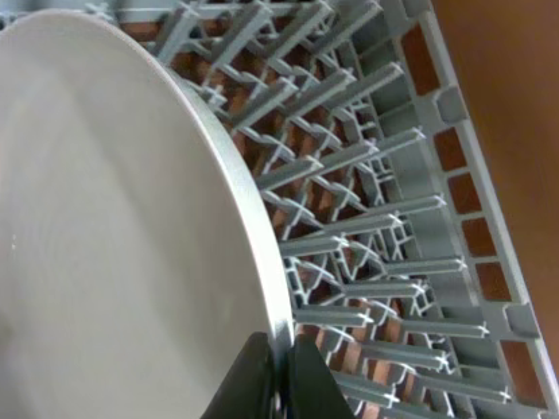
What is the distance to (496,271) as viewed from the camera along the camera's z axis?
377mm

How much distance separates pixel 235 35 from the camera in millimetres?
314

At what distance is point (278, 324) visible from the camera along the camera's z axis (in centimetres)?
8.9

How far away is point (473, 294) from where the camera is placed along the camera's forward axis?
0.390 m

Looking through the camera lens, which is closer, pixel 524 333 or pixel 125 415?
pixel 125 415

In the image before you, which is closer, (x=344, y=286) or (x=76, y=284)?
(x=76, y=284)

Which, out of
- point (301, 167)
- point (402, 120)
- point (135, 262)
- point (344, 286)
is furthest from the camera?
point (402, 120)

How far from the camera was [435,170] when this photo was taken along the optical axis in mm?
392

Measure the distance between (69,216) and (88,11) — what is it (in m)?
0.196

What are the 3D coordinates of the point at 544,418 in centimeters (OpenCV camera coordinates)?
(22.4, 17.6, 37.6)

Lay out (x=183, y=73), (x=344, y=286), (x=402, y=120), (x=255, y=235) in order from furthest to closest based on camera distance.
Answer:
(x=402, y=120) > (x=344, y=286) > (x=183, y=73) > (x=255, y=235)

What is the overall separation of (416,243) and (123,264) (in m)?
0.327

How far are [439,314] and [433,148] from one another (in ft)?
0.498

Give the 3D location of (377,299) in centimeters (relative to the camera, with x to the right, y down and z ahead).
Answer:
(8.4, 7.7, 37.7)

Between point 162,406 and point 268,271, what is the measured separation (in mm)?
81

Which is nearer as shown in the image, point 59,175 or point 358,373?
point 59,175

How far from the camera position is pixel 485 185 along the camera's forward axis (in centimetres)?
36.4

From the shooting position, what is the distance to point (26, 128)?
15.6 centimetres

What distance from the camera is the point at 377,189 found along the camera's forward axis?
40.6 centimetres

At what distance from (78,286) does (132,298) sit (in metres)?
0.028

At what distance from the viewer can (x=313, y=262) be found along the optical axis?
35.4cm

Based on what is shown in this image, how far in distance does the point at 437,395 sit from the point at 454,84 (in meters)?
0.273

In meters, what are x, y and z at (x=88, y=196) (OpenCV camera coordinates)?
(-0.066, -0.005, 0.148)
